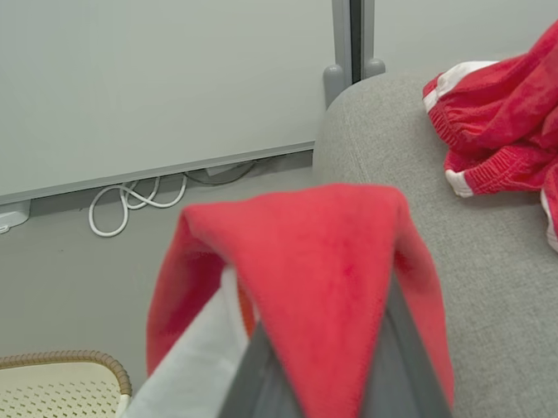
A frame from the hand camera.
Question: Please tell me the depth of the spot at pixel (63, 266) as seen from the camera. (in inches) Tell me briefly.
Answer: It's roughly 31.5 in from the lens.

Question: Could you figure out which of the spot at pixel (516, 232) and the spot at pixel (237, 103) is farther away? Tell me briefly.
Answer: I'd go with the spot at pixel (237, 103).

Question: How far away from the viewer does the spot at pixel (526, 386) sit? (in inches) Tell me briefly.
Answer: Approximately 7.2 in.

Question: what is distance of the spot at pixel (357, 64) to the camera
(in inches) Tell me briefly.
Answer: Roughly 29.1 in from the viewpoint.

